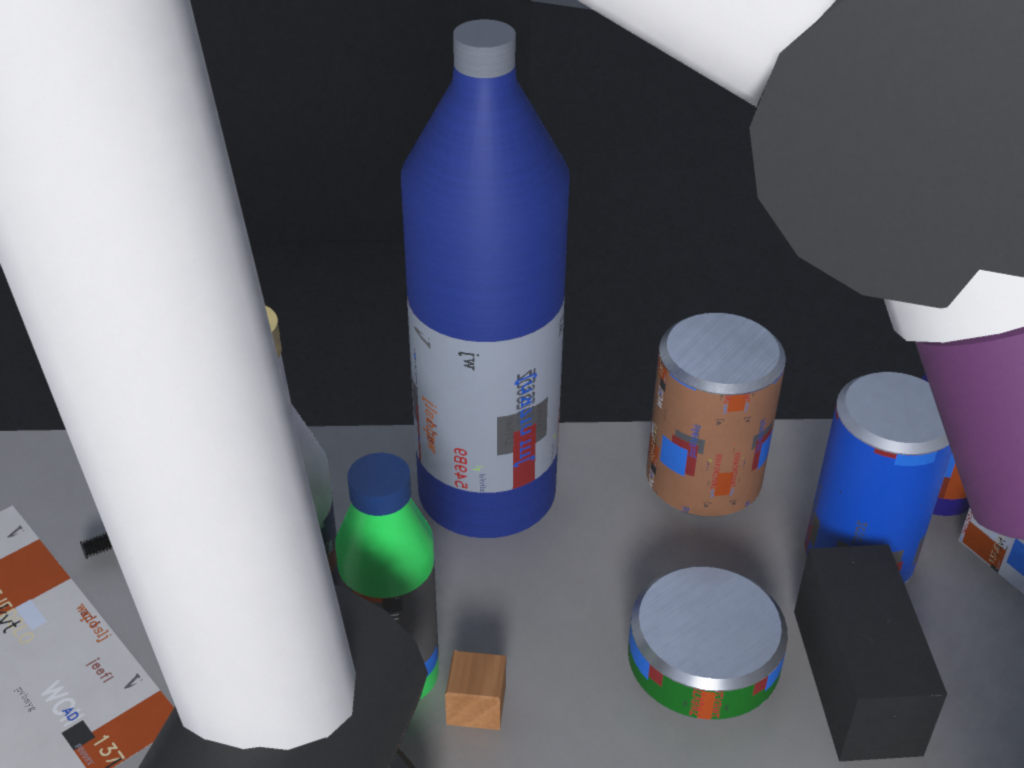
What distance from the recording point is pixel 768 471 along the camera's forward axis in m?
0.845

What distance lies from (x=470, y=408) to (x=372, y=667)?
0.680ft

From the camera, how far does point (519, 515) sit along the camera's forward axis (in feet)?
2.603

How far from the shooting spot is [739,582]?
729mm

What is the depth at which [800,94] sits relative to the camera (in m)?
0.333

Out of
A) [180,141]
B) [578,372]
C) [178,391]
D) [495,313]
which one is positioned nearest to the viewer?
[180,141]

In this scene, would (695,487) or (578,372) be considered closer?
(695,487)

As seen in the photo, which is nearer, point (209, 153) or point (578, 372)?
point (209, 153)

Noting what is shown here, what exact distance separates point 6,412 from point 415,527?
1560mm

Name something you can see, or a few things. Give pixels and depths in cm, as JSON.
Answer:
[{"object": "can", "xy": [881, 468], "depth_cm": 69.9}]

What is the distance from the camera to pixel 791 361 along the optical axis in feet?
6.966

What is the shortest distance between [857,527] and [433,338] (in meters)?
0.260

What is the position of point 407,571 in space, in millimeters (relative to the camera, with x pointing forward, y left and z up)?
(639, 51, -92)

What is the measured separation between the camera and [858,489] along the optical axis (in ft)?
2.350

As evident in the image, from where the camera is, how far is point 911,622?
26.91 inches

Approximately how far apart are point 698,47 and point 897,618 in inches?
17.14

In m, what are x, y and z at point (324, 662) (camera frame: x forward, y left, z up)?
(0.508, 0.073, -0.108)

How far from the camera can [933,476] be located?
70.7 cm
